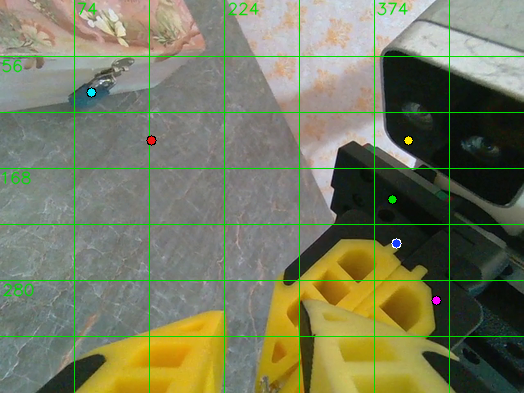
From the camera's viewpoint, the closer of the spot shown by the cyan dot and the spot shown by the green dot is the spot shown by the green dot.
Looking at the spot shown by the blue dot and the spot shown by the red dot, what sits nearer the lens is the spot shown by the blue dot.
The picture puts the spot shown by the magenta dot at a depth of 9cm.
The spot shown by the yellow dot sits 10cm from the camera.
